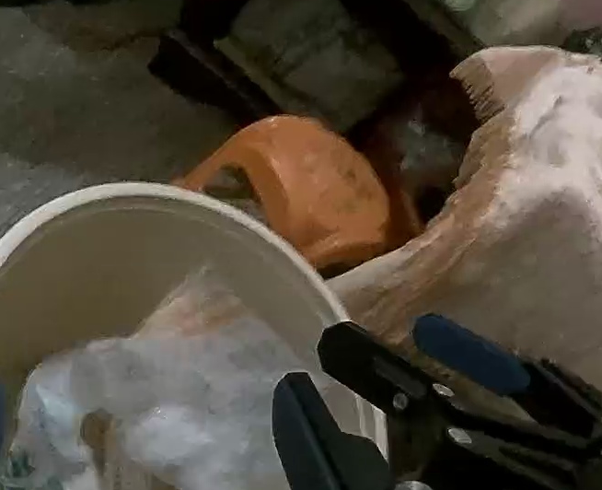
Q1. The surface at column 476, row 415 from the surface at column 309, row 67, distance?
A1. It comes to 32.1 inches.

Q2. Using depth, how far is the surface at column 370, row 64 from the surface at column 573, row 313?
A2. Estimated: 22.6 inches.

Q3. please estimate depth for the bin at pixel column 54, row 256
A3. It's 11.6 inches away.

